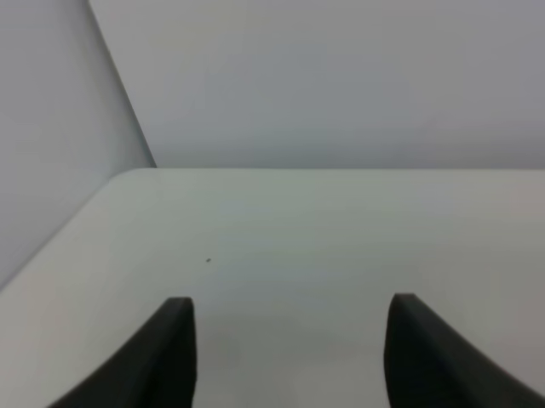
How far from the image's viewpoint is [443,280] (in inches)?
13.18

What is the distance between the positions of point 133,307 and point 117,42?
28.9 centimetres

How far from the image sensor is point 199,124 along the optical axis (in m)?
0.59

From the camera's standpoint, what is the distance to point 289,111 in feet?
1.80

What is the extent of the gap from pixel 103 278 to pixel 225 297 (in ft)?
0.40

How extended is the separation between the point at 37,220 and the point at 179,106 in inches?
7.48

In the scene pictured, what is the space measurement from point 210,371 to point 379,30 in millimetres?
321

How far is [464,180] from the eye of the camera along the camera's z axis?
0.42 metres

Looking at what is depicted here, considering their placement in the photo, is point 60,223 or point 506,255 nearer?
point 506,255

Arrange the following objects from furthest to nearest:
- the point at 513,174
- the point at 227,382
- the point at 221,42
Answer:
the point at 221,42 > the point at 513,174 > the point at 227,382

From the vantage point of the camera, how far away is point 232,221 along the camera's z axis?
451 mm

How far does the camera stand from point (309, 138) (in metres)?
0.57

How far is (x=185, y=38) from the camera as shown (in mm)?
512

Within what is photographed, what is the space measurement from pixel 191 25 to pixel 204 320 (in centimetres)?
29.1

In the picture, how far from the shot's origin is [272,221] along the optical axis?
17.09 inches

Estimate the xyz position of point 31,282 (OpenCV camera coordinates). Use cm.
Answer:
(-21.1, 7.2, 45.8)

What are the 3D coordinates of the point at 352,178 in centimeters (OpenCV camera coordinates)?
(7.2, -2.1, 46.0)

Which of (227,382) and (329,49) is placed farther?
(329,49)

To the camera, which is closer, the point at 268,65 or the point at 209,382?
the point at 209,382

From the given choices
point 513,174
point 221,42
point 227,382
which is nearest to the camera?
point 227,382

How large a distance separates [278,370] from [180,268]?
14.3 centimetres

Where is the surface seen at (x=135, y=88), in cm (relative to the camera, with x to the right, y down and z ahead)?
(-15.0, -12.4, 57.4)

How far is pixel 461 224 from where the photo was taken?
37.3 cm
